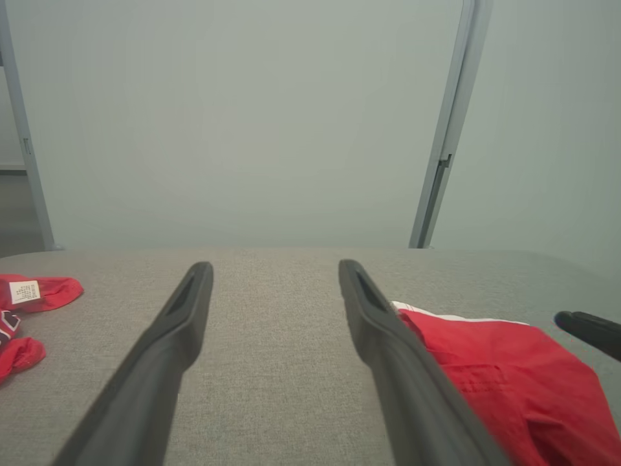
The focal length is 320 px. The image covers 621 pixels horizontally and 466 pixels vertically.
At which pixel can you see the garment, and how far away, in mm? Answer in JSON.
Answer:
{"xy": [513, 382], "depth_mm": 221}

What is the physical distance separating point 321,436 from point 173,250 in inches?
14.65

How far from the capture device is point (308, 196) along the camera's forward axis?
82.1 cm

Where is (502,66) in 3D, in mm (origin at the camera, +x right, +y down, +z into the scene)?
(450, -391, 796)

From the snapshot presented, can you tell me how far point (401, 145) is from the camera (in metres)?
0.821

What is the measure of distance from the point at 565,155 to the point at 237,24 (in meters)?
0.899

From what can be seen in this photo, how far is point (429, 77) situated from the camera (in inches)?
30.54

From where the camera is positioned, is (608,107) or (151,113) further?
(608,107)

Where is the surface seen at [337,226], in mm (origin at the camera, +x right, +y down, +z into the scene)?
(68, -18, 868)

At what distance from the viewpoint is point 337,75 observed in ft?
2.400

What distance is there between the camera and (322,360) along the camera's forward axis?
29.3 centimetres

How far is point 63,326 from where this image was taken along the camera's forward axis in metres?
0.294

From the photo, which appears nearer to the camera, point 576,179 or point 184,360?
point 184,360

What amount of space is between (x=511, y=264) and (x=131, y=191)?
0.797m

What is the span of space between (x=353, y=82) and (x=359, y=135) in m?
0.118

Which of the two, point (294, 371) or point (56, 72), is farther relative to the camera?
point (56, 72)

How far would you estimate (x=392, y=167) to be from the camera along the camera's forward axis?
2.752ft

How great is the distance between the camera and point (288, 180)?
79.5 cm
